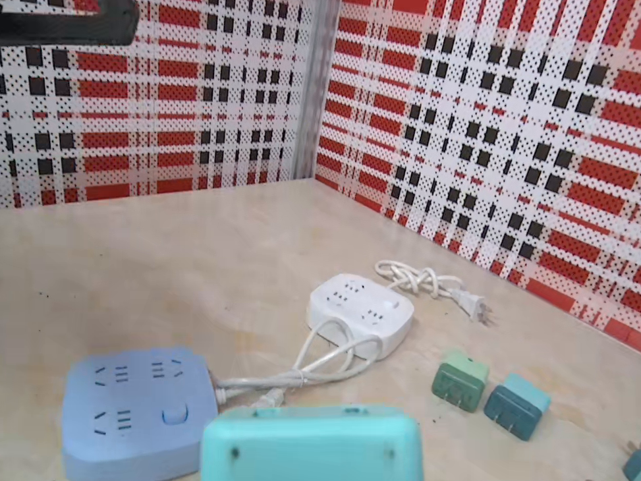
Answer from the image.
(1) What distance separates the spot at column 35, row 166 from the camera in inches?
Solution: around 24.5 inches
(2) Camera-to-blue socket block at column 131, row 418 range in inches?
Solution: around 11.0 inches
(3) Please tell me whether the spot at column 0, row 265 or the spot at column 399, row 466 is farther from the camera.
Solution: the spot at column 0, row 265
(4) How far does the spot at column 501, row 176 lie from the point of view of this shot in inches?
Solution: around 27.7 inches
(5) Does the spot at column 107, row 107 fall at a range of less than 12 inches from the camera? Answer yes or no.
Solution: no
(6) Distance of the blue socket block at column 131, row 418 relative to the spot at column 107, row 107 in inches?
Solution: around 20.4 inches
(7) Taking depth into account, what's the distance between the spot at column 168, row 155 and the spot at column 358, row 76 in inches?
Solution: around 14.7 inches
